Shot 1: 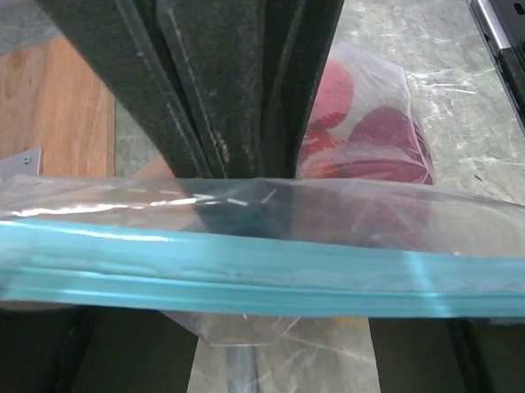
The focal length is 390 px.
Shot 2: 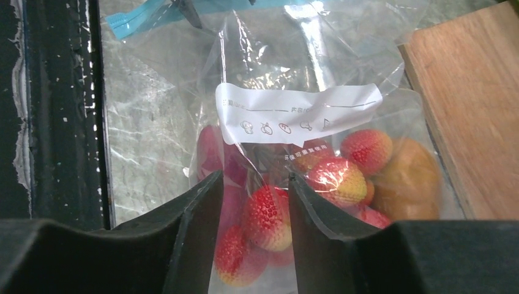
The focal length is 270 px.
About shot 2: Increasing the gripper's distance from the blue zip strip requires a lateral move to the right.
